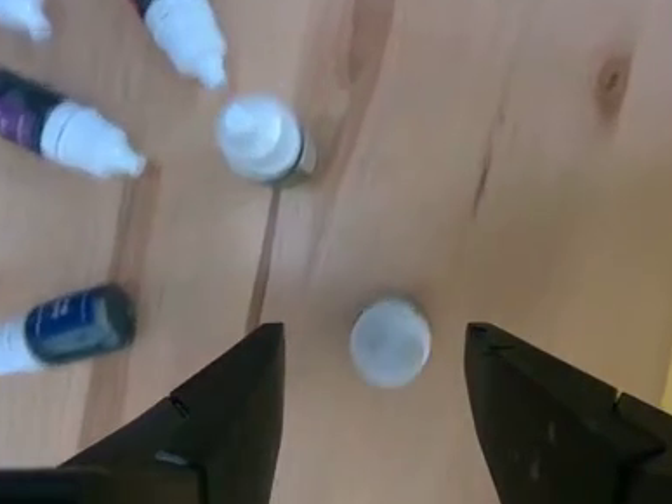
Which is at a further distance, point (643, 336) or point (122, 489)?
point (643, 336)

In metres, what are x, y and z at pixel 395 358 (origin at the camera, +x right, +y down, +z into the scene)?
(0.012, 0.022, 0.118)

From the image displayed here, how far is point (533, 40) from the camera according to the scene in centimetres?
15.1

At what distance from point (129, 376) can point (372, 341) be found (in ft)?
0.272

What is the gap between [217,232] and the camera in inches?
6.32

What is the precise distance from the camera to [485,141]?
15.3cm

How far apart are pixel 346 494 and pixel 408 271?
6.5 cm

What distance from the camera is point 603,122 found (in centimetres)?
15.0

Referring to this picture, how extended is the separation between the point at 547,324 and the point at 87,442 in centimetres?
13.7

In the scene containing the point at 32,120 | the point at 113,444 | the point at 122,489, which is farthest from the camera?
the point at 32,120

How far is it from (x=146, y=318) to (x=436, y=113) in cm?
10.1

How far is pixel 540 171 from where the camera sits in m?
0.152

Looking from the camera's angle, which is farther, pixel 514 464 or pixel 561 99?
pixel 561 99

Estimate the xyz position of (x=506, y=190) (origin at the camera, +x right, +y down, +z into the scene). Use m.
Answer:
(0.046, -0.017, 0.153)

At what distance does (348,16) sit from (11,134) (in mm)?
96

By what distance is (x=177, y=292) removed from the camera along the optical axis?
0.162 metres

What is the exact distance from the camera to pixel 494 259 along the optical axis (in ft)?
0.503

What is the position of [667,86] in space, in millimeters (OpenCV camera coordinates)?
(87, -44, 148)

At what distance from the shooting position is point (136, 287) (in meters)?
0.163

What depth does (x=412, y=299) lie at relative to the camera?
156mm

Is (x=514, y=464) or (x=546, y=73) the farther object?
(x=546, y=73)

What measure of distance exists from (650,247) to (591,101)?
42 mm

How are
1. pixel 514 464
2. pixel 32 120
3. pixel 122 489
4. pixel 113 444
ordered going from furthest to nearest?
pixel 32 120
pixel 514 464
pixel 113 444
pixel 122 489
